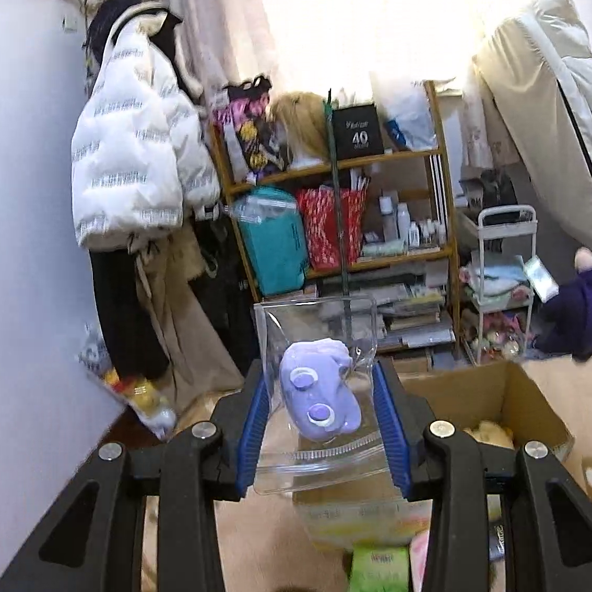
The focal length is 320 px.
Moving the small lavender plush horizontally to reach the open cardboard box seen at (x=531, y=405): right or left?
right
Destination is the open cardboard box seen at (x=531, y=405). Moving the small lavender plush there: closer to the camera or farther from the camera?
farther
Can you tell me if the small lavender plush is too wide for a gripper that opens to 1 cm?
yes
